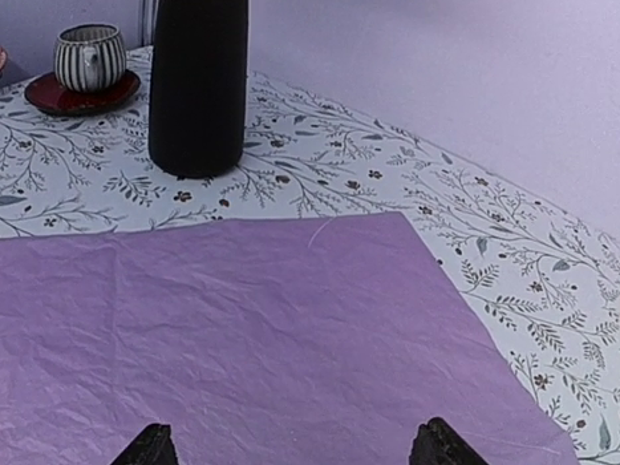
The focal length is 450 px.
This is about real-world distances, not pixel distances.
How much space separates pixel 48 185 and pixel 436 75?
0.469m

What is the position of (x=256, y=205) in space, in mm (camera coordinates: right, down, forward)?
(-49, -25, 413)

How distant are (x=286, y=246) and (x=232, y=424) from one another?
0.167 meters

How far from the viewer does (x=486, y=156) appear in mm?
553

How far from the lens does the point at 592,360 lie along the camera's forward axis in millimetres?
328

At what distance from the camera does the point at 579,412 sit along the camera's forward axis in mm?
284

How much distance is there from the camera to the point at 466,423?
26.9 centimetres

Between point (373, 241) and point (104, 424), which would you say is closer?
point (104, 424)

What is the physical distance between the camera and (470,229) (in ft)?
1.468

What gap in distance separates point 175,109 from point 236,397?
257 millimetres

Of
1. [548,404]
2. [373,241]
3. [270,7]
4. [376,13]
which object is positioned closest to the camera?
[548,404]

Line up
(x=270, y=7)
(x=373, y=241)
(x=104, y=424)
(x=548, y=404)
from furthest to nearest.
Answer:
1. (x=270, y=7)
2. (x=373, y=241)
3. (x=548, y=404)
4. (x=104, y=424)

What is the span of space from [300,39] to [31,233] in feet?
1.532

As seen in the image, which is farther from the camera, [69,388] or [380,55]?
[380,55]

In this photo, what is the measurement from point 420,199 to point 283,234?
167mm

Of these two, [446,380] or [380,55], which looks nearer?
[446,380]

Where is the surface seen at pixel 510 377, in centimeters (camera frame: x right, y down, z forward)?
(14.9, 10.8, 30.3)

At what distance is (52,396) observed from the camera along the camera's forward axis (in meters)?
0.226

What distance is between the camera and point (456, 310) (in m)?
0.352

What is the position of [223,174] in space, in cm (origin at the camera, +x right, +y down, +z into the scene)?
(-8.6, -5.7, 44.3)

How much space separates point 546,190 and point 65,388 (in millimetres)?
555

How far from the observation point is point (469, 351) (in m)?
0.319

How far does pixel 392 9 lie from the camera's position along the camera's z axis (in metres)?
0.530
